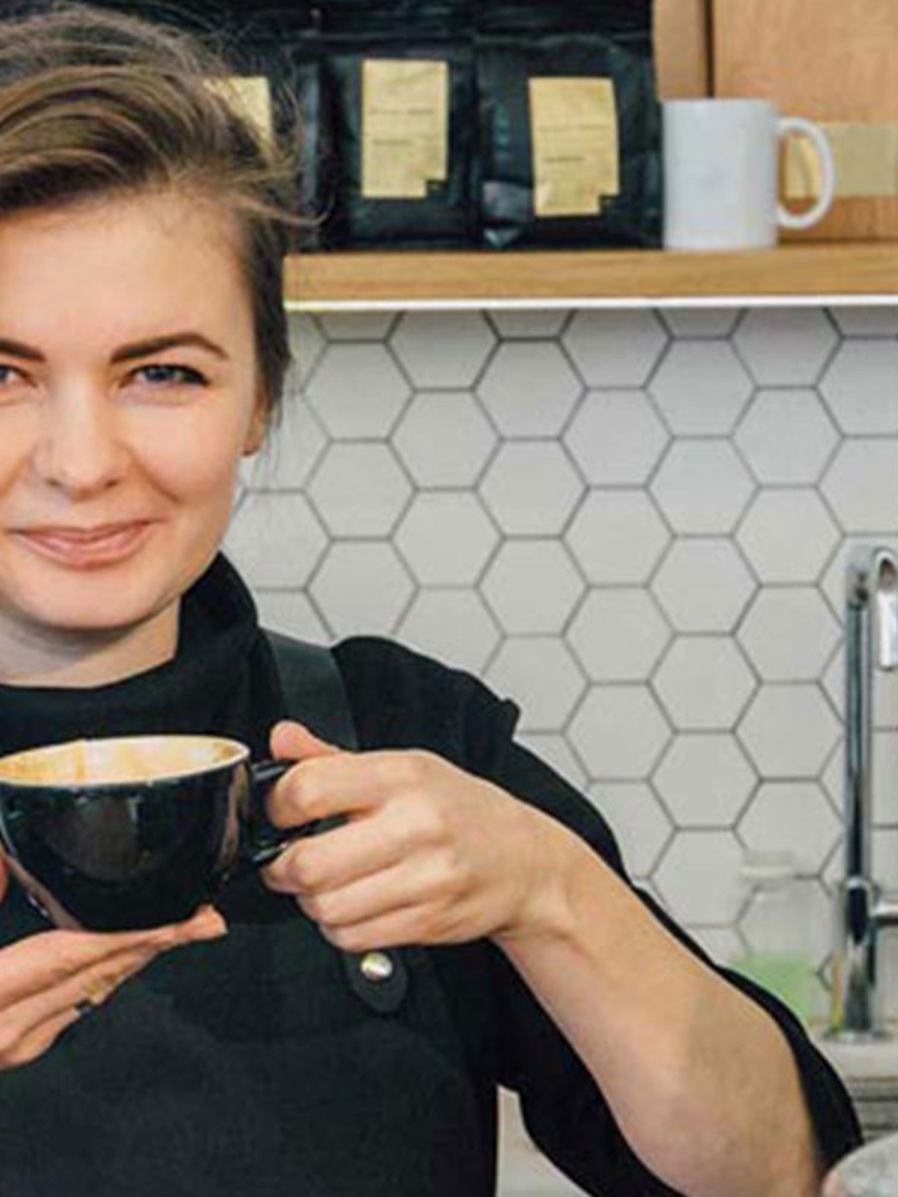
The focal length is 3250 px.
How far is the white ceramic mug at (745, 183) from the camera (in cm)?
259.0
